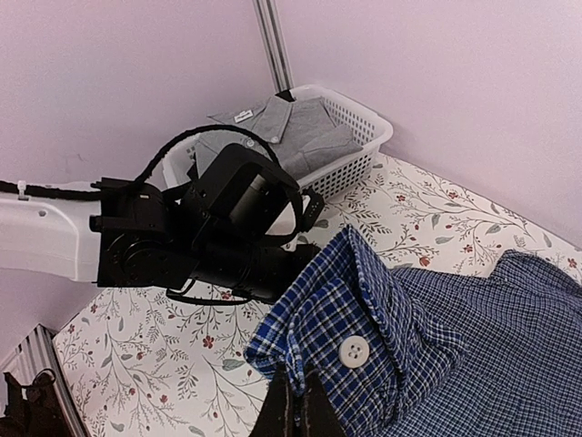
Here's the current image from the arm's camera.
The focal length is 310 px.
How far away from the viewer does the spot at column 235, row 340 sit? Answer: The spot at column 235, row 340 sits about 38.9 centimetres away.
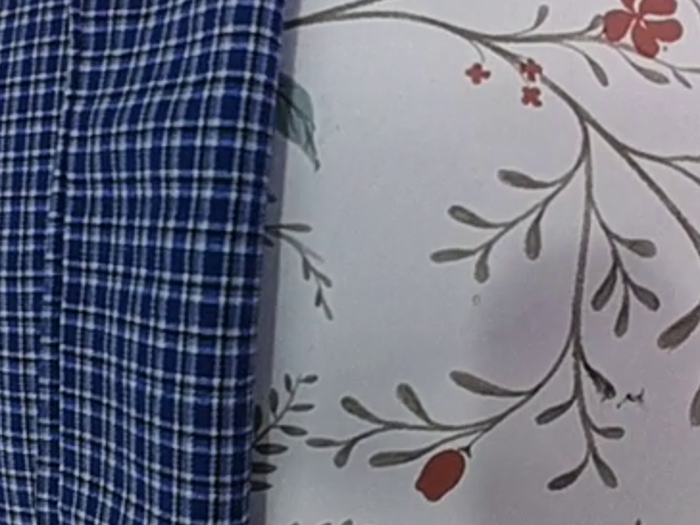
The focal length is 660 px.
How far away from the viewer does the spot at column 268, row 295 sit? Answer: The spot at column 268, row 295 sits about 12.4 centimetres away.
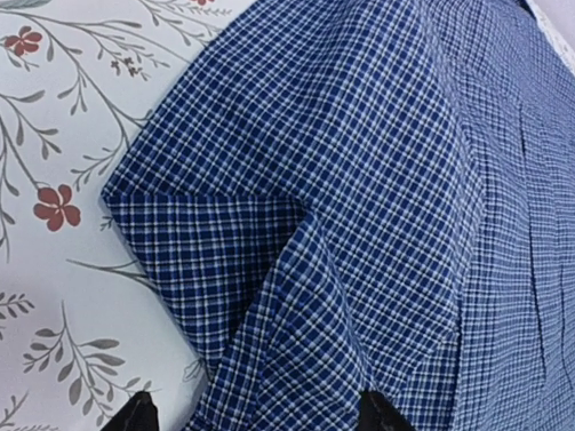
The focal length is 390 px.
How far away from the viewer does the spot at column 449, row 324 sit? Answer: The spot at column 449, row 324 sits about 18.4 centimetres away.
